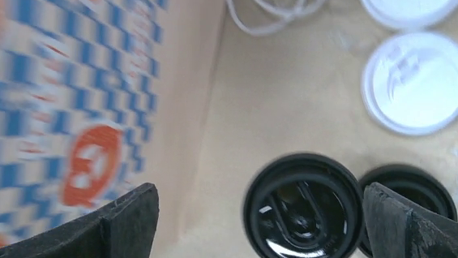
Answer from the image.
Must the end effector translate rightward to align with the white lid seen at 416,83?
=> Yes.
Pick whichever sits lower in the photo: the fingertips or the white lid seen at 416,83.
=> The fingertips.
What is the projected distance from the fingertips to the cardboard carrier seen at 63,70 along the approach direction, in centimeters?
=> 5.4cm.
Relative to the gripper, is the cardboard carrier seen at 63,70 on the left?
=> Yes.
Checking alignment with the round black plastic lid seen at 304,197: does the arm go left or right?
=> Right.
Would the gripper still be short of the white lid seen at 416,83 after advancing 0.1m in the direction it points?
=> Yes.
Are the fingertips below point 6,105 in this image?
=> Yes.
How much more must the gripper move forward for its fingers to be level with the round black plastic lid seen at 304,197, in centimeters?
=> 4.4cm.
